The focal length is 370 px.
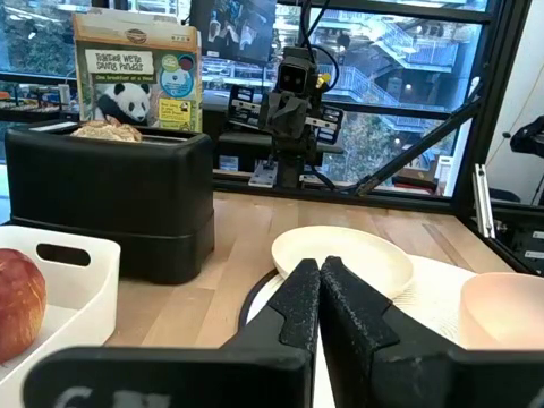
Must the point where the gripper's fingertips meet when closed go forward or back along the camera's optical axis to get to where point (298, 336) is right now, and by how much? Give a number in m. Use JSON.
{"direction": "back", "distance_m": 0.047}

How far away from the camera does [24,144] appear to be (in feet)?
1.307

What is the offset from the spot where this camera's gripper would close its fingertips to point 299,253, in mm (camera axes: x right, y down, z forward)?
(26, 48, 395)

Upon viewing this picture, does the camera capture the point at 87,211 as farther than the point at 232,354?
Yes

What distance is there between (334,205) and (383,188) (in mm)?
133

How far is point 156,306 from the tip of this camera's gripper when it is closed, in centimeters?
32.1

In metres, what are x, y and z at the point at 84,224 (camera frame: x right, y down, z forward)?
(-0.216, 0.024, 0.425)

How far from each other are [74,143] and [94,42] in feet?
0.710

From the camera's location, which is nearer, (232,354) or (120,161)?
(232,354)

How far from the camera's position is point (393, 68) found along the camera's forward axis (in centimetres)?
249.9

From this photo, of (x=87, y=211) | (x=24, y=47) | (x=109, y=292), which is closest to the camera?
(x=109, y=292)

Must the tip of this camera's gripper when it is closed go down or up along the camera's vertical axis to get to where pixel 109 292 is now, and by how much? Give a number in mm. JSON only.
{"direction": "down", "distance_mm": 57}

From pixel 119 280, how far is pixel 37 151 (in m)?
0.167

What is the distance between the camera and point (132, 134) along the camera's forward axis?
421 millimetres

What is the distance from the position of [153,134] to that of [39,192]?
152 millimetres

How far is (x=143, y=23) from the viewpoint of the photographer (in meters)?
0.504

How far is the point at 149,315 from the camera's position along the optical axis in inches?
14.66

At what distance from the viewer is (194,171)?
424 millimetres

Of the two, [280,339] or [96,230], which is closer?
[280,339]

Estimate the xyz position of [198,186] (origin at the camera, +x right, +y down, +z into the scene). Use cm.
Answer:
(-8.7, -2.1, 44.2)

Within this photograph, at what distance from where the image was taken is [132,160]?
399 millimetres

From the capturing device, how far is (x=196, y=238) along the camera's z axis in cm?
43.8

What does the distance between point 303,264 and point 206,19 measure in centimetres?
98.5

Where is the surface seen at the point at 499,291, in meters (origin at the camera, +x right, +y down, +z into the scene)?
(0.231, 0.089, 0.364)

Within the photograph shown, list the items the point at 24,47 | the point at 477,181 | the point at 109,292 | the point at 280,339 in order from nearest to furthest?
1. the point at 280,339
2. the point at 109,292
3. the point at 477,181
4. the point at 24,47

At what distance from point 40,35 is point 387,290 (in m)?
3.369

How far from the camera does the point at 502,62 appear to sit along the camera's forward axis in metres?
0.654
